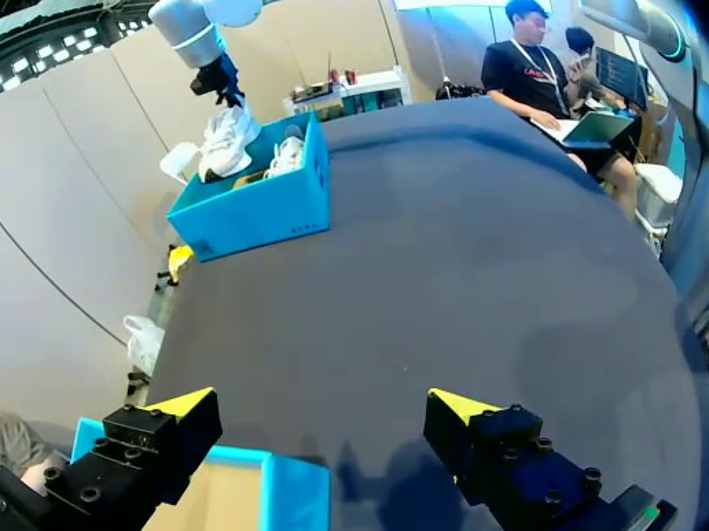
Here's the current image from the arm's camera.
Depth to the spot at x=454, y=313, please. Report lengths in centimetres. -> 37.4 centimetres
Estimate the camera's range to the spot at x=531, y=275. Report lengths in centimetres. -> 38.3 centimetres
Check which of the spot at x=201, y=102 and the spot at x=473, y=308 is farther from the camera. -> the spot at x=201, y=102
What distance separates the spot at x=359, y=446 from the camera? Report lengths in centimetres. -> 28.3 centimetres
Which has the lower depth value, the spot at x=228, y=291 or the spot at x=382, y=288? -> the spot at x=382, y=288
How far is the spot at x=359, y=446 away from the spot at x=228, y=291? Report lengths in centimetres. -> 36.1 centimetres
